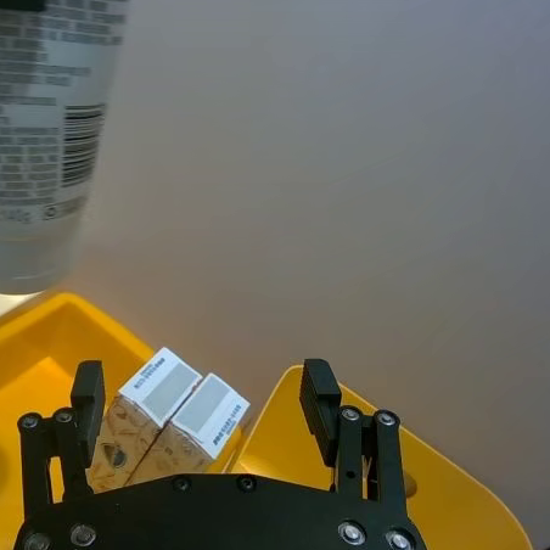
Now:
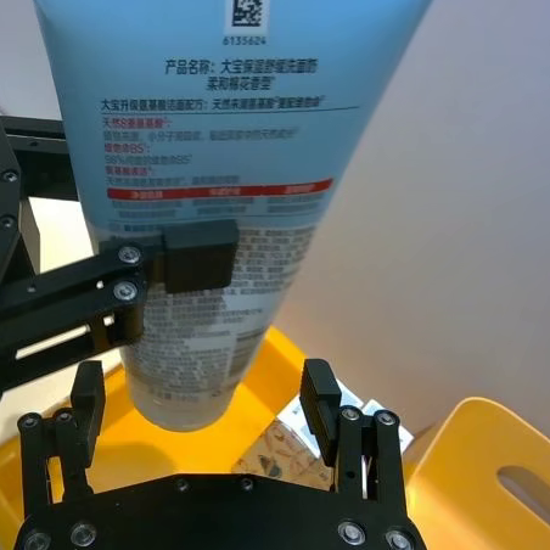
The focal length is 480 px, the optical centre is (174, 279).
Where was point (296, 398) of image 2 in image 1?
[137, 373]
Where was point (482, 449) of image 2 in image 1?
hidden
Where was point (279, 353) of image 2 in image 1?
[119, 343]
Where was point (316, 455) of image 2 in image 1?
[160, 425]
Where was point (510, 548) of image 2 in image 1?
hidden
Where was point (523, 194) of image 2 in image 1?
[320, 171]
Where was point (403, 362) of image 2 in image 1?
[236, 344]
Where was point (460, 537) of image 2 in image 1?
hidden
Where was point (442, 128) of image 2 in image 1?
[253, 115]
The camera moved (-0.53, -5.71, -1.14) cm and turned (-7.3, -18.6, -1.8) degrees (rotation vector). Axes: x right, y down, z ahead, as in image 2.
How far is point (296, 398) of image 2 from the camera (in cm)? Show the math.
Match in image 1: (137, 373)
Lens distortion: small
Without the rotation = (137, 373) rotated by (7.3, 18.6, 1.8) degrees = (293, 313)
Shift in y = 313 - 398 = -85 px
Pixels from centre = 313 - 279 = 34 px
Depth = (focal length * move down - pixels from centre * move ahead) / shift = (480 * (-5.71) - 34 * (-1.14)) / (-85) = (-2740.8 - (-38.76)) / (-85) = -2702.04 / (-85) = 31.8 cm
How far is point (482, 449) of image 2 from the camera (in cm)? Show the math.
Match in image 1: hidden, so can't triangulate
Depth by eye: about 35.8 cm
